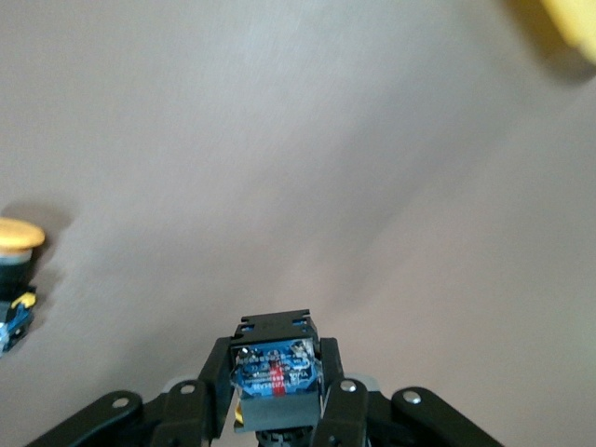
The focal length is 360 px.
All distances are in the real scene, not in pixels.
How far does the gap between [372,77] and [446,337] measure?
0.712 feet

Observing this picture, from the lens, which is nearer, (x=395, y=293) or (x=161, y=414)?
(x=161, y=414)

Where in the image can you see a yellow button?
(20, 234)

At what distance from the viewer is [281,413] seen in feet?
0.464

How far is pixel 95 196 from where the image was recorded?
0.234 meters

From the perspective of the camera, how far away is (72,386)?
0.818 feet

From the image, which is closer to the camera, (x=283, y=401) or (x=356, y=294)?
(x=283, y=401)

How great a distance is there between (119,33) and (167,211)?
0.115 meters

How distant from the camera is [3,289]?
20.8 cm

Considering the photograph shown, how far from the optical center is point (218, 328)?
0.263 metres

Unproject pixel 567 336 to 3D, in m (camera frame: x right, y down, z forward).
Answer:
(0.244, 0.102, 0.326)

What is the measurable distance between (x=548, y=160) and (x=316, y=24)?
21.8 cm

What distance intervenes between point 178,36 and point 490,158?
24.5 centimetres

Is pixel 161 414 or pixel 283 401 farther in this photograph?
pixel 283 401

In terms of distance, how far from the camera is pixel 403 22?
0.256 meters

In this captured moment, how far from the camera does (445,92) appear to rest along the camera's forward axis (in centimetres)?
26.9

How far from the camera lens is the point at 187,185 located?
0.244 metres

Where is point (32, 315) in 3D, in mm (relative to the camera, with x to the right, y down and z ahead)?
(-176, 59, 234)
